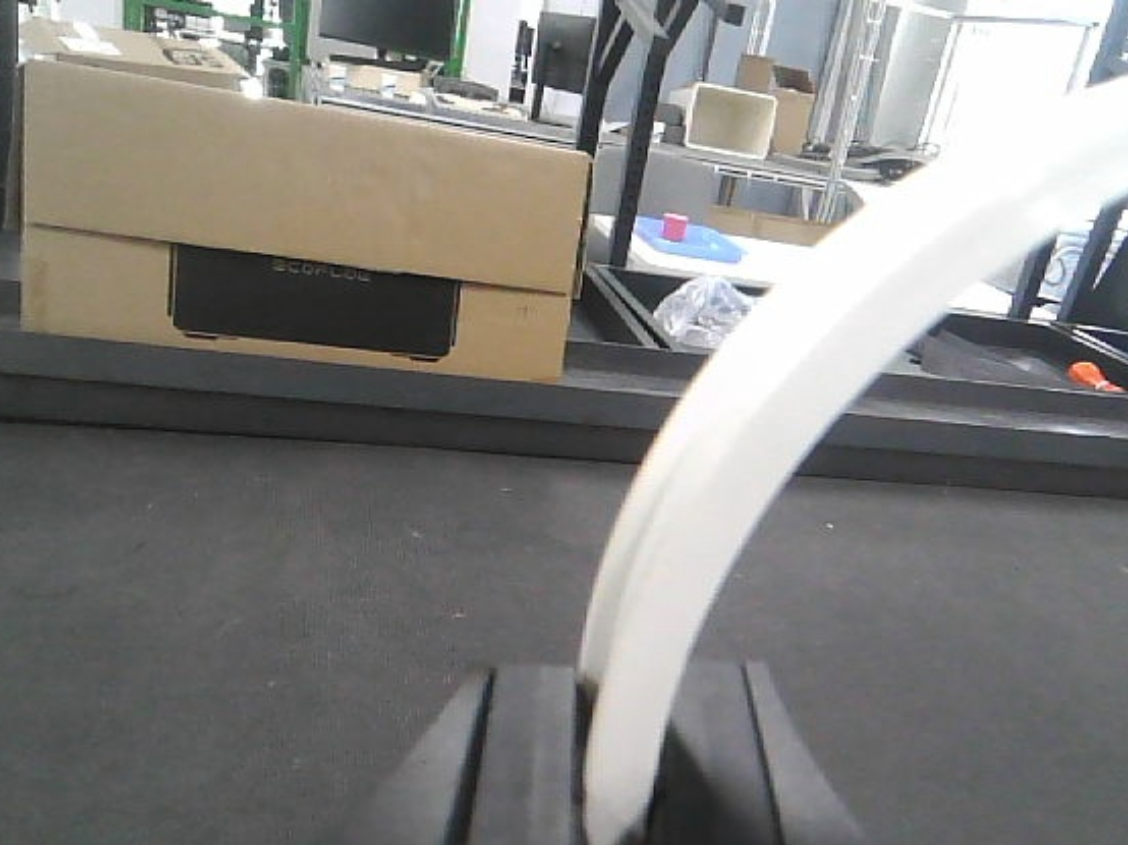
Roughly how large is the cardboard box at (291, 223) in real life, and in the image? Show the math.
True span: about 44.3 cm
Endpoints: (24, 194), (576, 255)
Span in pixels = sqrt((576 - 24)^2 + (255 - 194)^2) = 555 px
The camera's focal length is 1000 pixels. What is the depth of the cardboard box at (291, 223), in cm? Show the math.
Depth = focal length * true span / span in pixels = 1000 * 44.3 / 555 = 79.8 cm
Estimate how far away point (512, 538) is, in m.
0.814
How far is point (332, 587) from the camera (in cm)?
69.8
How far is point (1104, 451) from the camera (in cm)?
111.7
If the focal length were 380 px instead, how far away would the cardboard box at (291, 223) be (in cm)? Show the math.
Depth = focal length * true span / span in pixels = 380 * 44.3 / 555 = 30.3 cm
